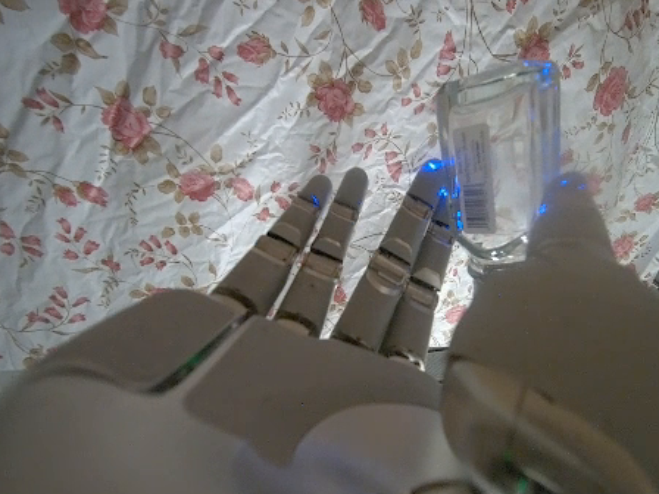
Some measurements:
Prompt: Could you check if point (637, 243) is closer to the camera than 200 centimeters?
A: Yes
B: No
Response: A

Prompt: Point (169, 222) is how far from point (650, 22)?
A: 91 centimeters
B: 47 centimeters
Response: A

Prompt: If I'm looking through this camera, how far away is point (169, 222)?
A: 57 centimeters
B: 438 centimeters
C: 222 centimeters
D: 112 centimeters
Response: A

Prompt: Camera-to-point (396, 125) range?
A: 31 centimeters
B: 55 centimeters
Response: B

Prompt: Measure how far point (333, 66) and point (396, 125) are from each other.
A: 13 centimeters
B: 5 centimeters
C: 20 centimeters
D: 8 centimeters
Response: A

